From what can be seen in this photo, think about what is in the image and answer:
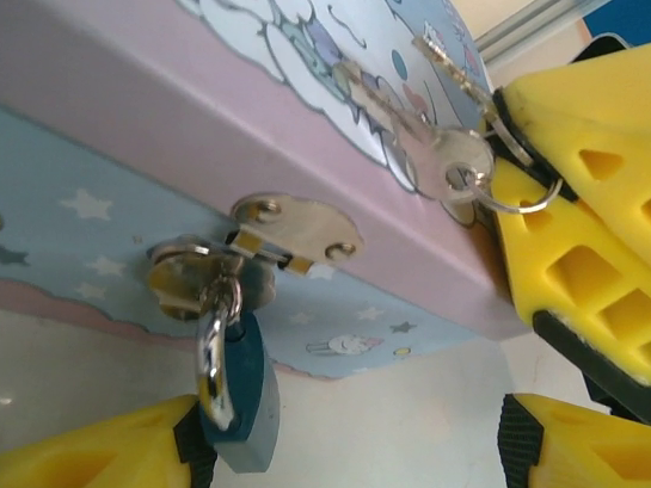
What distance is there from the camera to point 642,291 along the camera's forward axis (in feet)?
0.261

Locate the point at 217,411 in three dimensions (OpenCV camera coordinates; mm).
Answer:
(-17, 26, 74)

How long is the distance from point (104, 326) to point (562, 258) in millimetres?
96

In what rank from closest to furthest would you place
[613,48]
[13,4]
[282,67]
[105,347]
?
[13,4], [282,67], [105,347], [613,48]

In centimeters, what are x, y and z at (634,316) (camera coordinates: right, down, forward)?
(5.5, 1.3, 8.1)

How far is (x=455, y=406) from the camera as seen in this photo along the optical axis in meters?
0.211

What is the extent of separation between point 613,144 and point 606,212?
0.037 feet

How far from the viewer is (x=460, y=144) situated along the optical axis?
0.254 feet

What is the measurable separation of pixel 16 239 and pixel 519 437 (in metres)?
0.089

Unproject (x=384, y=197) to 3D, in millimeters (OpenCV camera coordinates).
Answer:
(9, -7, 70)

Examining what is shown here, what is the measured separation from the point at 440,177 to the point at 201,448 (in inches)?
2.59

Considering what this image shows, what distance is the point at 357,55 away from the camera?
8.3 cm

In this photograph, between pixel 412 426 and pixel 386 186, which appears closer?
pixel 386 186

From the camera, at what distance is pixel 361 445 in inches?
6.09

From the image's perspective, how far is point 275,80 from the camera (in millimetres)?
61

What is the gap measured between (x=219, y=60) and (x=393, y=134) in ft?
0.114

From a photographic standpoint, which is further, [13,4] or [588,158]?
[588,158]

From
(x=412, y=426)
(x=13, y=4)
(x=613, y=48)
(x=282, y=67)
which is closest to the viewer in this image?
(x=13, y=4)

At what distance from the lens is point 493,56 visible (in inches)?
25.49

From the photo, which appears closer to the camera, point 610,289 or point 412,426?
point 610,289

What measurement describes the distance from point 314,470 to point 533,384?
0.697 ft

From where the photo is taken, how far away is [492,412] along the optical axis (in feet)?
0.777

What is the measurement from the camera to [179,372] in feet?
0.383
